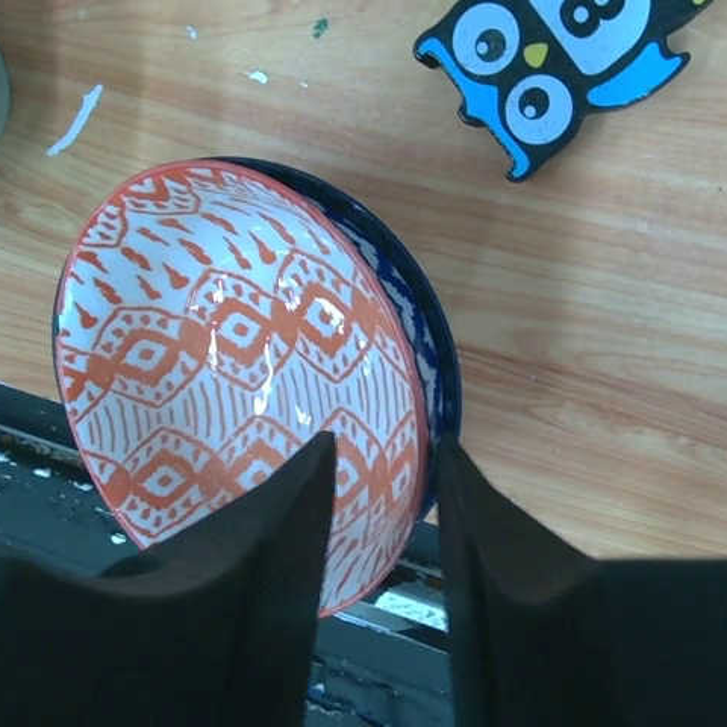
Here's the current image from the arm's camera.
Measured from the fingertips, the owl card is 10.8 cm away.
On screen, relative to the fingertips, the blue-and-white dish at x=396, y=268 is higher.
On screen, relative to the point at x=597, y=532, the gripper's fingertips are higher.
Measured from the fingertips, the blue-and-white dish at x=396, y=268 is 4.0 cm away.
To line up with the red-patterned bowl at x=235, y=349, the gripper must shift left.
